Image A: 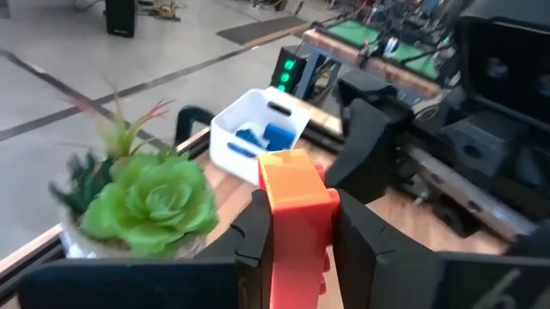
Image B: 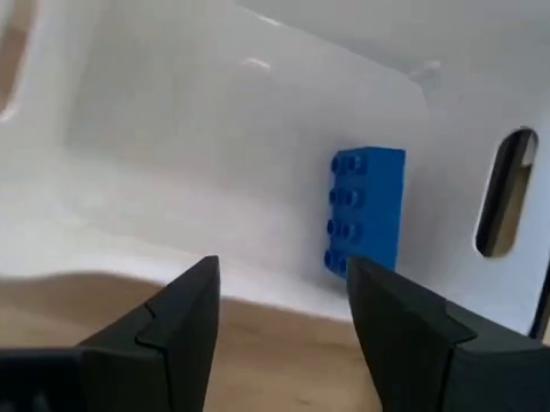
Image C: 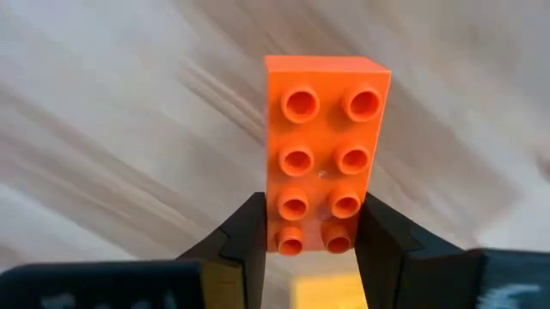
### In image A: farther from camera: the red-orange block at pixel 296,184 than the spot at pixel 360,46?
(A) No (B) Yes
A

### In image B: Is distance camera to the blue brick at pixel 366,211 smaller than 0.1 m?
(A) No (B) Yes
A

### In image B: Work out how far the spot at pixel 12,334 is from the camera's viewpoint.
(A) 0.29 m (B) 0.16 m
B

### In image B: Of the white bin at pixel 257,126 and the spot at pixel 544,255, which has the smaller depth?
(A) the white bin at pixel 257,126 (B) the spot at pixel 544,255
B

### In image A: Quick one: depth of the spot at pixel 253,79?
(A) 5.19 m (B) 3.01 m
B

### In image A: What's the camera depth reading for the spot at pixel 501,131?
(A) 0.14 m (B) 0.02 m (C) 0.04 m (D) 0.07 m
A

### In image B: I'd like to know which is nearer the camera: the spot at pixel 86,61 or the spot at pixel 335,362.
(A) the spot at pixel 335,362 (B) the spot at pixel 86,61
B

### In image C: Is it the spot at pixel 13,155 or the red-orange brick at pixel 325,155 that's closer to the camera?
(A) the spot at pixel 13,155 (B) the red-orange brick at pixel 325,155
B

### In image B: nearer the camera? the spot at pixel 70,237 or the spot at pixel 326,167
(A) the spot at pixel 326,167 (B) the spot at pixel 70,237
B

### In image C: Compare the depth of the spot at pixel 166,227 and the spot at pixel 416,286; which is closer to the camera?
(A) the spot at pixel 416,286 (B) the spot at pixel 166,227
A

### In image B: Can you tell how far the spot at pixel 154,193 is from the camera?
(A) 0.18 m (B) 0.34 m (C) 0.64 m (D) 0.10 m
A

